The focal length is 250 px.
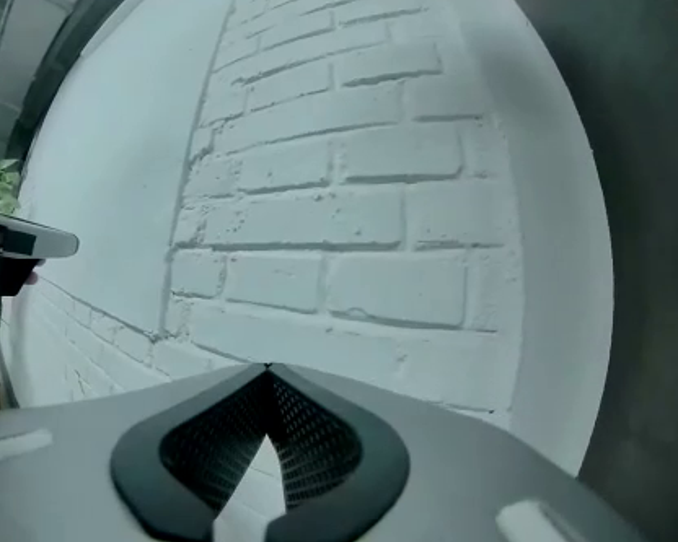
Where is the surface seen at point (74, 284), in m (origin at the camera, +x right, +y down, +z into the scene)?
(-0.672, 0.048, 0.406)

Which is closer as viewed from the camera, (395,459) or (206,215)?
(395,459)

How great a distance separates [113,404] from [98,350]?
0.559 metres

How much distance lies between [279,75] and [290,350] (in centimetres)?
36.0

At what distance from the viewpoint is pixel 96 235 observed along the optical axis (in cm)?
37.7

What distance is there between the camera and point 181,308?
0.974ft

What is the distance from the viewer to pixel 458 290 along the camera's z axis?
0.222 m

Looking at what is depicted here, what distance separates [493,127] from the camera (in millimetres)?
216

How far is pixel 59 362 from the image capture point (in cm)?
42.9

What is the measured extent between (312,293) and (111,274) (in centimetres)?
42.5

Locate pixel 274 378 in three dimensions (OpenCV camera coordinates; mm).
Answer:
(-25, 45, 94)

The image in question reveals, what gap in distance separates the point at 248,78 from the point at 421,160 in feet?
0.923

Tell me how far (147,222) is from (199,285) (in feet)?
0.568

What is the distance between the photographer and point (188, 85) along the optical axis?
323 mm

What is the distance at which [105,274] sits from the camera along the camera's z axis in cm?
36.1

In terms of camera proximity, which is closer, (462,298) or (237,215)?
(462,298)

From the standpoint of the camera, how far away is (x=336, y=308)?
0.812 feet

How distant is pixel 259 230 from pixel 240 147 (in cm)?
12.5

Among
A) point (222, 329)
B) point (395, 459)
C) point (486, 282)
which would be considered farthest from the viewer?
point (222, 329)

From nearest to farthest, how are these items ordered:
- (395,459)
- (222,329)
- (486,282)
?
(395,459)
(486,282)
(222,329)

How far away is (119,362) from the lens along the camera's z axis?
13.20 inches

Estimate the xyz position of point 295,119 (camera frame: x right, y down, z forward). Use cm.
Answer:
(-4.6, -18.6, 26.8)
